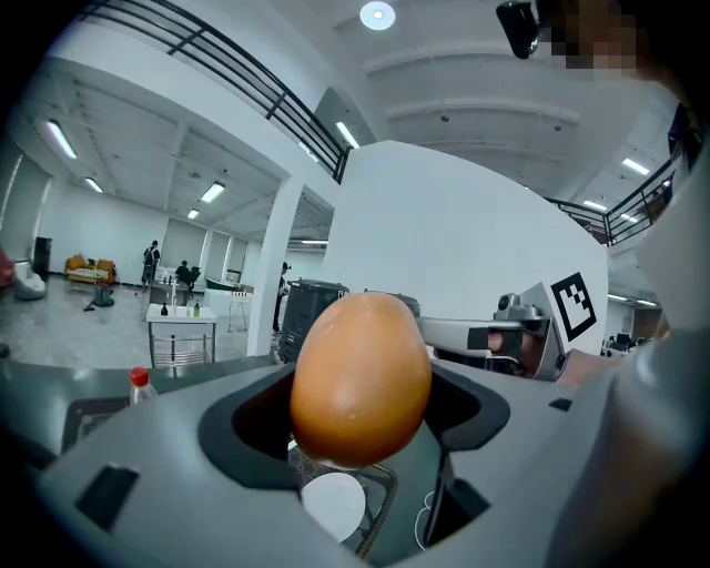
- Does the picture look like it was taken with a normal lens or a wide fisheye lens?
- A wide fisheye lens
- I'd like to know the distance between the spot at pixel (487, 296) and the spot at (361, 377).
- 1.99 metres
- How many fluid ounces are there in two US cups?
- Two US cups hold 16 US fluid ounces.
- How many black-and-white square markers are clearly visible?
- One
- How far away does the spot at (361, 377) sit from the point where this was shot?
- 0.10 metres
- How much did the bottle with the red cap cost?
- Can't tell from the photo
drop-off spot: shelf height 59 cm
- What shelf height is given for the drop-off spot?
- 59 cm
- does the camera sit more than 7 metres from the spot at pixel (424, 135)
- no
